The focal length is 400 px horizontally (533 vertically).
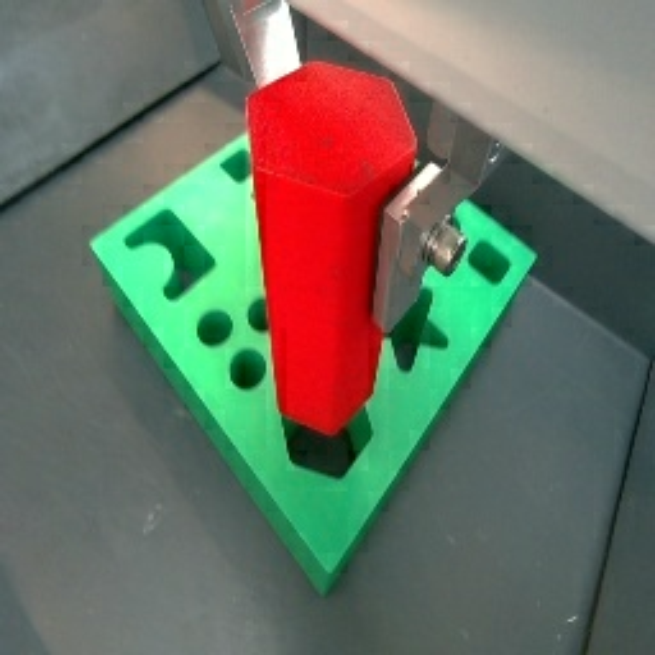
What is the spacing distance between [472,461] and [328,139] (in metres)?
0.218

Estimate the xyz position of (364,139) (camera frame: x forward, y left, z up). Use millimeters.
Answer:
(118, -13, 42)

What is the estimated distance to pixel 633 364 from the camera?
31.9 cm

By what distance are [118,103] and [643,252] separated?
0.482 m

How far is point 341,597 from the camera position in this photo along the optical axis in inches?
9.15

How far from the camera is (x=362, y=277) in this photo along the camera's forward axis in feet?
0.425

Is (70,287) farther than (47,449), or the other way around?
(70,287)

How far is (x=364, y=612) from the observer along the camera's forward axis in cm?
22.9

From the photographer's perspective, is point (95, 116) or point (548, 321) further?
point (95, 116)

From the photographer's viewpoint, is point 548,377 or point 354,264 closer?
point 354,264

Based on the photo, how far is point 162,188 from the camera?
378 mm

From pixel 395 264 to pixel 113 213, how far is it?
1.064ft

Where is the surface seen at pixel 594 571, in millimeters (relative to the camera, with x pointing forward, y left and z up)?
(247, -171, -115)

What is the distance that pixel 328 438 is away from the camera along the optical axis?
269 millimetres

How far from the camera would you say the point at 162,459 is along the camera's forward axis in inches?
10.34

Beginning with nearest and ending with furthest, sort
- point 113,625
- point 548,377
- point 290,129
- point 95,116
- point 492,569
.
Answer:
point 290,129, point 113,625, point 492,569, point 548,377, point 95,116

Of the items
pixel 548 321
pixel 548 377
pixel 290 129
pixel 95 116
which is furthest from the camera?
pixel 95 116

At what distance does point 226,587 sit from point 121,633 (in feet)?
0.190

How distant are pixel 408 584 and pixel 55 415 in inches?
9.73

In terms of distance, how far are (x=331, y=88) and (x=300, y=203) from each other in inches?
1.43

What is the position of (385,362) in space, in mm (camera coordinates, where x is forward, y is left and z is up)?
(247, -40, -16)

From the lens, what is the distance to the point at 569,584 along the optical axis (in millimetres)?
243

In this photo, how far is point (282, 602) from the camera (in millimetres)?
230
